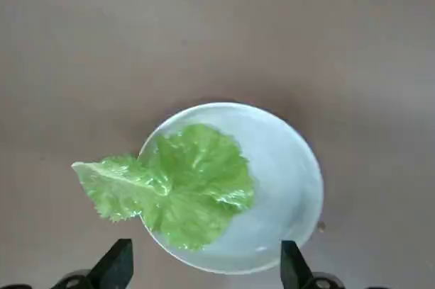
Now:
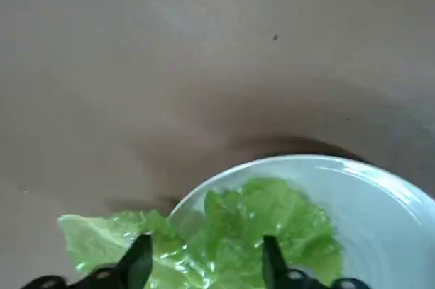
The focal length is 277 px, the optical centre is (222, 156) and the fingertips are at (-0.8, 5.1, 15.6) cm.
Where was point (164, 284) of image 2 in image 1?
[142, 200]
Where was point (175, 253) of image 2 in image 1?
[144, 176]
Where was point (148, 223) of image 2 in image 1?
[125, 162]
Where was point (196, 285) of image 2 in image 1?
[160, 194]
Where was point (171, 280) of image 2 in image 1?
[146, 197]
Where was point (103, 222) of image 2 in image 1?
[97, 165]
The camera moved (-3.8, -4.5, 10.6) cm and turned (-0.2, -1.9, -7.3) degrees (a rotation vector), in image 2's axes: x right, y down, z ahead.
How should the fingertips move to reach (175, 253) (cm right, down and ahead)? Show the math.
In image 1: (144, 176)
Lens distortion: small
Corrected for the turn = (144, 176) rotated by (0.2, 1.9, 7.3) degrees = (152, 165)
Disparity in y = 165 - 253 = -88 px
Pixels from centre = 165 - 156 = 9 px
Depth = (focal length · move down - pixels from centre · move ahead) / disparity = (277 · (-4.5) - 9 · 10.6) / (-88) = (-1246.5 - 95.4) / (-88) = -1341.9 / (-88) = 15.2 cm
Right of the camera = (x - centre x) · depth / focal length = (175 - 222) · 15.2 / 277 = -2.6 cm
Down from the camera = (y - centre y) · depth / focal length = (253 - 156) · 15.2 / 277 = 5.3 cm
Offset = (right, down, depth) - fingertips = (-2.6, 5.3, 15.2) - (-0.8, 5.1, 15.6) = (-1.8, 0.2, -0.4) cm
Would the fingertips close on that exact spot? yes
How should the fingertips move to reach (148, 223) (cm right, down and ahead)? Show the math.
In image 1: (125, 162)
Lens distortion: small
Corrected for the turn = (125, 162) rotated by (0.2, 1.9, 7.3) degrees = (135, 149)
Disparity in y = 149 - 223 = -74 px
Pixels from centre = 149 - 156 = -7 px
Depth = (focal length · move down - pixels from centre · move ahead) / disparity = (277 · (-4.5) - (-7) · 10.6) / (-74) = (-1246.5 - (-74.2)) / (-74) = -1172.3 / (-74) = 15.8 cm
Right of the camera = (x - centre x) · depth / focal length = (148 - 222) · 15.8 / 277 = -4.2 cm
Down from the camera = (y - centre y) · depth / focal length = (223 - 156) · 15.8 / 277 = 3.8 cm
Offset = (right, down, depth) - fingertips = (-4.2, 3.8, 15.8) - (-0.8, 5.1, 15.6) = (-3.4, -1.3, 0.2) cm
Would the fingertips close on that exact spot? maybe
